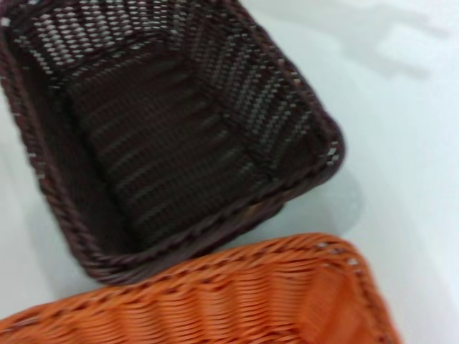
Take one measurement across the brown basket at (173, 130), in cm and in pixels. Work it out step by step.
True size ≈ 20.9 cm
Edge pixels: (29, 157), (281, 53)
Apparent size = √((281 - 29)² + (157 - 53)²) = 273 px
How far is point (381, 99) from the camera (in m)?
0.441
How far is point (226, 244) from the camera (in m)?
0.364
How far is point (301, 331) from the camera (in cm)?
31.0
